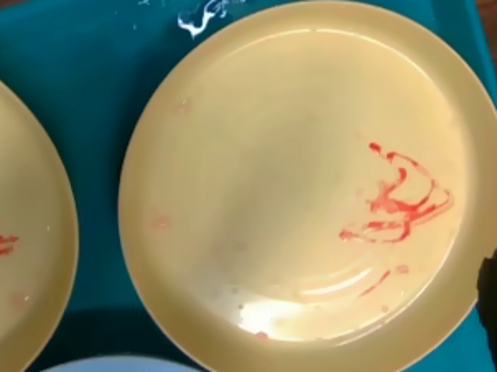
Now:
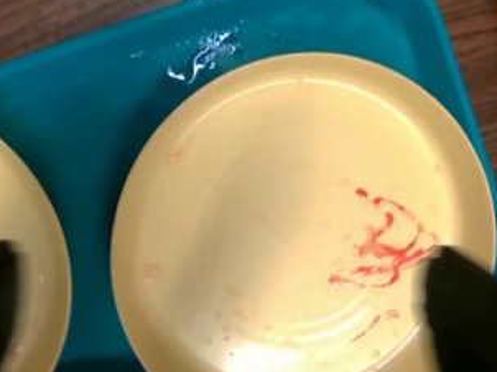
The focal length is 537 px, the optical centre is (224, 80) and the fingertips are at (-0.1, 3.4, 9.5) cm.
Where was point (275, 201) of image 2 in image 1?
[286, 155]
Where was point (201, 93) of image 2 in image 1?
[211, 41]
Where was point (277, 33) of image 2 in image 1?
out of view
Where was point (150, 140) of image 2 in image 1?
[158, 90]
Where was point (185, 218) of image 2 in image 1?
[194, 170]
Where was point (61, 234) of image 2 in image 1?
[68, 183]
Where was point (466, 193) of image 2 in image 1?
[483, 149]
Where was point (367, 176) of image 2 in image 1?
[381, 131]
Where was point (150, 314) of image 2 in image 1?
[158, 266]
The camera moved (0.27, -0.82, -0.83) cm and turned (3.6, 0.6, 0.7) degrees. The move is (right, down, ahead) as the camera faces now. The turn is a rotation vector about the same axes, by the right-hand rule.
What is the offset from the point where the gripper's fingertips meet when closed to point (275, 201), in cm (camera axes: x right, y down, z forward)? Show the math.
Match in image 1: (286, 155)
Lens distortion: small, but the point shifts too little to triangulate reliably
Depth by eye ~ 26.7 cm
Right of the camera = (x - centre x) * depth / focal length = (275 - 224) * 26.7 / 537 = 2.5 cm
Down from the camera = (y - centre y) * depth / focal length = (201 - 80) * 26.7 / 537 = 6.0 cm
From the fingertips = (right, down, depth) - fingertips = (2.5, 6.0, 26.7) - (-0.1, 3.4, 9.5) = (2.6, 2.6, 17.2) cm
Between the fingers? no
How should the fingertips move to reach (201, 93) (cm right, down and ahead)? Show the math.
Match in image 1: (211, 41)
Lens distortion: small
With the camera's turn undone = (211, 41) rotated by (-3.6, -0.6, -0.7) degrees = (205, 75)
Disparity in y = 75 - 93 = -18 px
Pixels from centre = 75 - 80 = -5 px
Depth = (focal length * move down - pixels from centre * move ahead) / disparity = (537 * (-0.82) - (-5) * (-0.83)) / (-18) = (-440.34 - 4.15) / (-18) = -444.49 / (-18) = 24.7 cm
Right of the camera = (x - centre x) * depth / focal length = (201 - 224) * 24.7 / 537 = -1.1 cm
Down from the camera = (y - centre y) * depth / focal length = (93 - 80) * 24.7 / 537 = 0.6 cm
From the fingertips = (right, down, depth) - fingertips = (-1.1, 0.6, 24.7) - (-0.1, 3.4, 9.5) = (-1.0, -2.8, 15.2) cm
Between the fingers? no
